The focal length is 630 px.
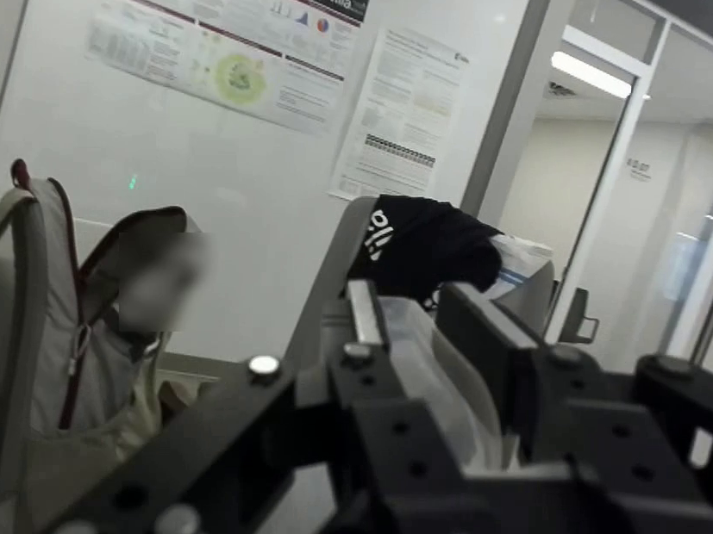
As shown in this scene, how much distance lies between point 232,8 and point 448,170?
62.3 cm

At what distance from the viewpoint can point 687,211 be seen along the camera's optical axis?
9.698 ft

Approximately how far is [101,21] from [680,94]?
7.251 feet

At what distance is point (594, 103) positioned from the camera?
86.78 inches

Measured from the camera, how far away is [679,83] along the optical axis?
8.149 feet

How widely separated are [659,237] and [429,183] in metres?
1.850

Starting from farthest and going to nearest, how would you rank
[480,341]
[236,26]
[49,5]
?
1. [236,26]
2. [49,5]
3. [480,341]

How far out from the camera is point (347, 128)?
53.31 inches

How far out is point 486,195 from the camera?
1.563m

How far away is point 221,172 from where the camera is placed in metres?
1.230

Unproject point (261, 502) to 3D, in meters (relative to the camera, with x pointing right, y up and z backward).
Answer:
(-0.018, -0.044, -0.117)

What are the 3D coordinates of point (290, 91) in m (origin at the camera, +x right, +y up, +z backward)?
(-0.135, 0.356, -1.270)

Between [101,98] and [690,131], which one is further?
[690,131]

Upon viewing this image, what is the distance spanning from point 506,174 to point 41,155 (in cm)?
105.5

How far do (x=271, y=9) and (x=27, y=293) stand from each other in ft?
2.703

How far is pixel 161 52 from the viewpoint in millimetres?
1120

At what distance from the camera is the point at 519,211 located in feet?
7.085

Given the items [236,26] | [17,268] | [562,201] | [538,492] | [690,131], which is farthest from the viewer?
[690,131]

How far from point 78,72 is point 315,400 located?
3.617 ft

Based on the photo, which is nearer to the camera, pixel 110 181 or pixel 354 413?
pixel 354 413

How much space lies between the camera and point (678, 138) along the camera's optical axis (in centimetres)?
288.4

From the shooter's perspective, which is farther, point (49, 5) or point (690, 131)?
point (690, 131)

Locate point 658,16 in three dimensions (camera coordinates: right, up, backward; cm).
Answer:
(104.6, 87.7, -231.0)
